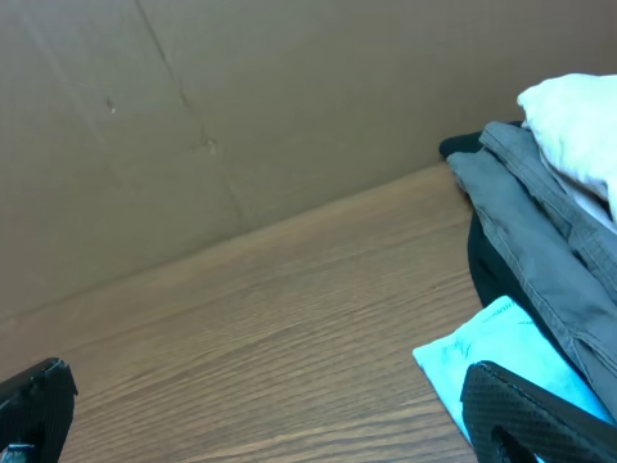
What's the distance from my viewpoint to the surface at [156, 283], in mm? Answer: ~603 millimeters
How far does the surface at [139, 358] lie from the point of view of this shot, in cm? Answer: ~45.1 centimeters
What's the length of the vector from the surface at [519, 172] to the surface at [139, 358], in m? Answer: ~0.436 meters
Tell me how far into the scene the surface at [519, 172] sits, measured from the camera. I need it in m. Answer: ~0.411 meters
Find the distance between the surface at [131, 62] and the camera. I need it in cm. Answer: ~53.4 centimeters
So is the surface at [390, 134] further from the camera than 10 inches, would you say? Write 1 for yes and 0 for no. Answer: 1
